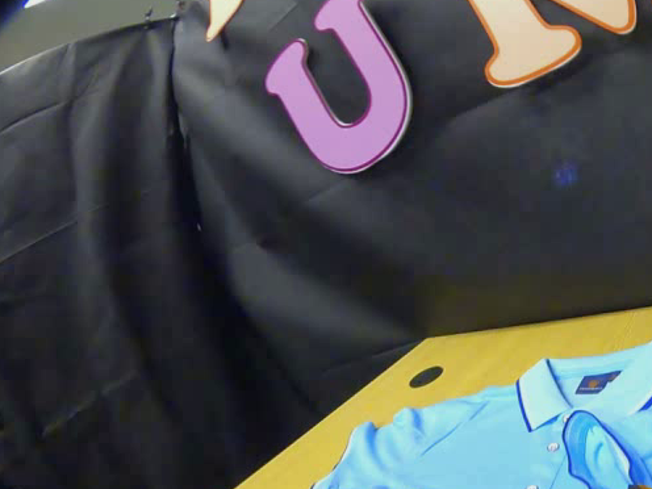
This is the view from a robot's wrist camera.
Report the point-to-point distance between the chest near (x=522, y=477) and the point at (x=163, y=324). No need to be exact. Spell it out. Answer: Eight hundred twenty-three millimetres
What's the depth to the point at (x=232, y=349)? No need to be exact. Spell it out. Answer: Nine hundred thirty-eight millimetres
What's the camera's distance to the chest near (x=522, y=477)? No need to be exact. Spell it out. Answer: Two hundred fifty millimetres
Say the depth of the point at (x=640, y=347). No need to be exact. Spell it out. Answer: Three hundred ten millimetres
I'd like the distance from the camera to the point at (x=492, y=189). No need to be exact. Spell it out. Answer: Four hundred ninety-five millimetres
